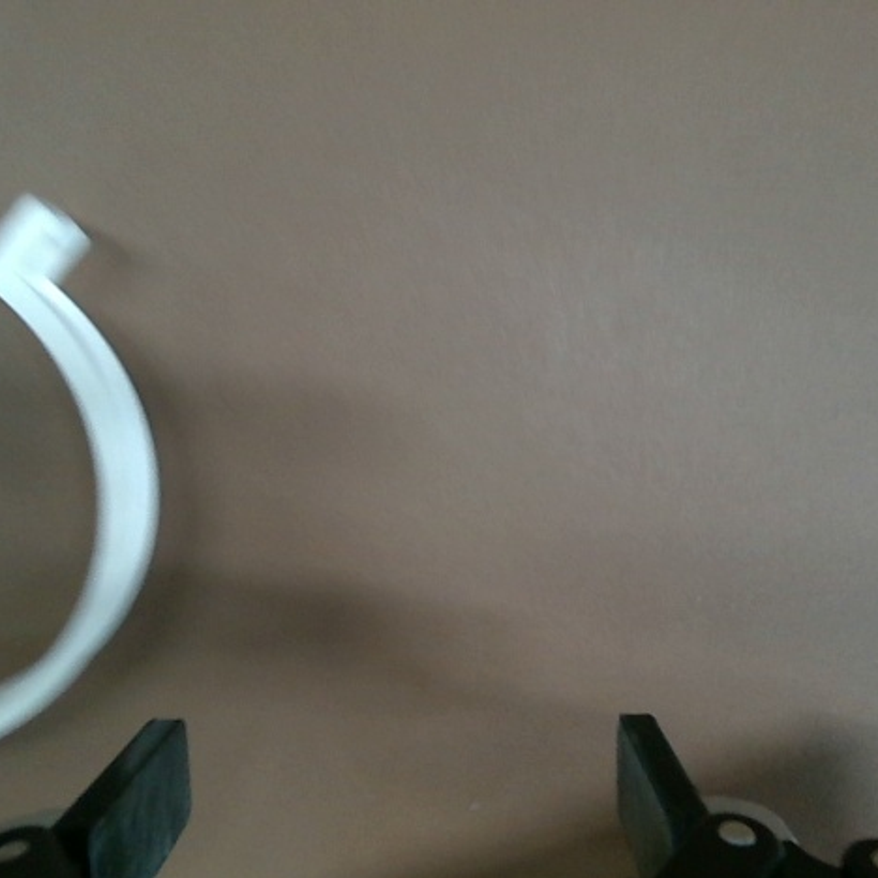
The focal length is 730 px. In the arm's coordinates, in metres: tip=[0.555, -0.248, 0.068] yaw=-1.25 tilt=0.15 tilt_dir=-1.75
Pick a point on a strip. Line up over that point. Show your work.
Strip: pixel (107, 486)
Where the gripper would land: (390, 614)
Offset right in the picture ≈ -0.080 m
Offset up in the picture ≈ 0.048 m
Picture right, in the arm's axes = (cos(yaw), sin(yaw)) = (cos(-1.25), sin(-1.25)) = (0.315, -0.949)
Picture up, in the arm's axes = (-sin(yaw), cos(yaw)) = (0.949, 0.315)
Move = offset right · picture right + offset up · picture up = -0.080 · (0.315, -0.949) + 0.048 · (0.949, 0.315) = (0.020, 0.091) m
New position = tip + move = (0.555, -0.248) + (0.020, 0.091) = (0.575, -0.157) m
Distance to move = √(0.020² + 0.091²) = 0.093 m
Already lined up (within 0.02 m)? 0.093 ≥ 0.02, so no
